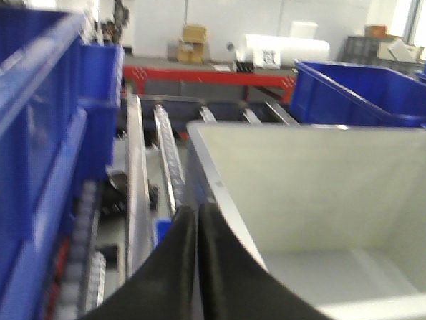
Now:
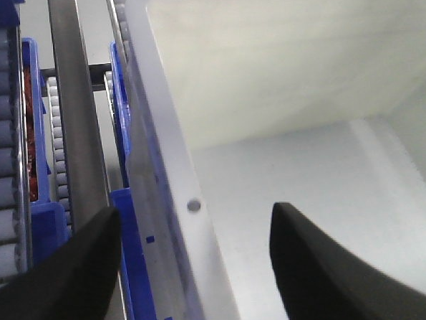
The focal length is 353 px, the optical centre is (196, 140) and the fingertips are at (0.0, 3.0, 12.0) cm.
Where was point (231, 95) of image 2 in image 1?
[248, 197]
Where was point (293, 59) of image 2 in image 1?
[286, 174]
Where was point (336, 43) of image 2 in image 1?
[313, 165]
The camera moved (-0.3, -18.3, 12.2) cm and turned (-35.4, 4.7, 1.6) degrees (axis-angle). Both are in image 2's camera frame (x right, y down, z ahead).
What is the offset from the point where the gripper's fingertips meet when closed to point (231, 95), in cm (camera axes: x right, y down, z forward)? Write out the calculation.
In image 1: (248, 197)
Lens distortion: small
Corrected for the turn = (248, 197) rotated by (35.4, -4.7, -1.6) degrees = (220, -35)
Parallax in y = -35 − 95 = -130 px
Pixels from centre = -35 − 140 = -175 px
Depth = (focal length × move down − pixels from centre × move ahead) ÷ parallax = (353 × (-18.3) − (-175) × 12.2) ÷ (-130) = (-6459.9 − (-2135)) ÷ (-130) = -4324.9 ÷ (-130) = 33.3 cm
Right of the camera = (x − centre x) × depth ÷ focal length = (231 − 196) × 33.3 ÷ 353 = 3.3 cm
Down from the camera = (y − centre y) × depth ÷ focal length = (95 − 140) × 33.3 ÷ 353 = -4.2 cm
From the fingertips = (right, down, depth) − fingertips = (3.3, -4.2, 33.3) − (0.0, 3.0, 12.0) = (3.3, -7.2, 21.3) cm
Is that point where the fingertips would close? no
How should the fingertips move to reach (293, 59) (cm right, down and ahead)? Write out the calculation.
In image 1: (286, 174)
Lens distortion: small
Corrected for the turn = (286, 174) rotated by (35.4, -4.7, -1.6) degrees = (263, -64)
Parallax in y = -64 − 59 = -123 px
Pixels from centre = -64 − 140 = -204 px
Depth = (focal length × move down − pixels from centre × move ahead) ÷ parallax = (353 × (-18.3) − (-204) × 12.2) ÷ (-123) = (-6459.9 − (-2488.8)) ÷ (-123) = -3971.1 ÷ (-123) = 32.3 cm
Right of the camera = (x − centre x) × depth ÷ focal length = (293 − 196) × 32.3 ÷ 353 = 8.9 cm
Down from the camera = (y − centre y) × depth ÷ focal length = (59 − 140) × 32.3 ÷ 353 = -7.4 cm
From the fingertips = (right, down, depth) − fingertips = (8.9, -7.4, 32.3) − (0.0, 3.0, 12.0) = (8.9, -10.4, 20.3) cm
Is that point where the fingertips would close? no
